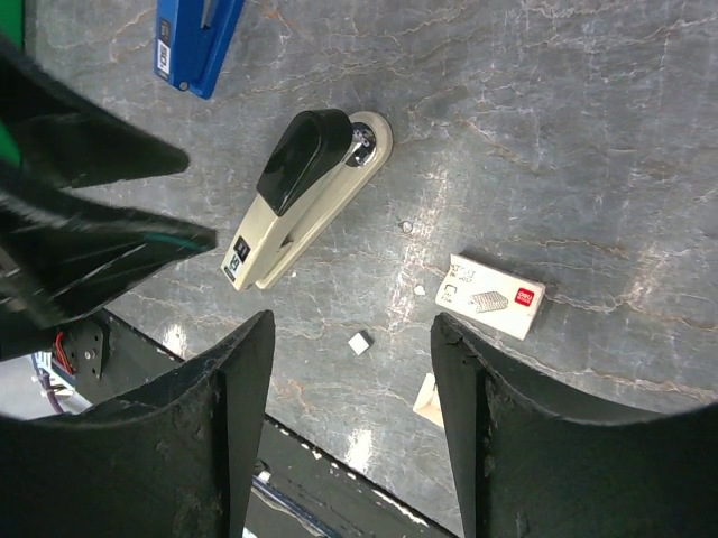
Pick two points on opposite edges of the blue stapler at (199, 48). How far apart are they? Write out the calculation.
Real size ≈ 4.9 cm
Edges: (155, 48), (227, 49)
Apparent size = √((227 − 155)² + (49 − 48)²) = 72 px
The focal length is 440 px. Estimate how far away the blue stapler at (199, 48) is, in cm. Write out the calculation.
Distance = focal length × real size ÷ apparent size = 440 × 4.9 ÷ 72 = 29.9 cm
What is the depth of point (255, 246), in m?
0.283
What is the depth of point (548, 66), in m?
0.226
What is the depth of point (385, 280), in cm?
29.1
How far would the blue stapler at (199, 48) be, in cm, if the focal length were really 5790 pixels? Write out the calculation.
Distance = focal length × real size ÷ apparent size = 5790 × 4.9 ÷ 72 = 394.0 cm
